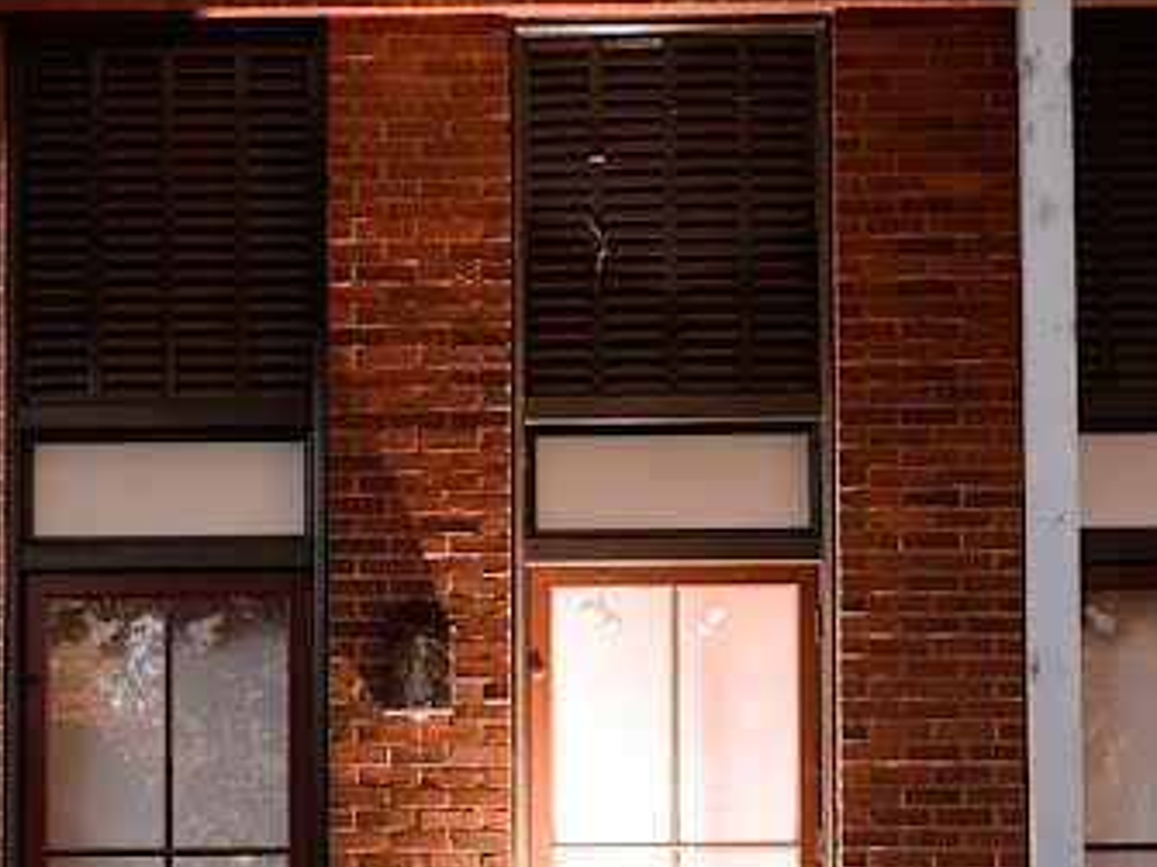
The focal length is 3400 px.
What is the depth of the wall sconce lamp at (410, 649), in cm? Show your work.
Endpoints: (415, 598), (415, 715)
True size ≈ 37.5 cm
Apparent size = 715 − 598 = 117 px
Distance = focal length × true size ÷ apparent size = 3400 × 37.5 ÷ 117 = 1089.7 cm
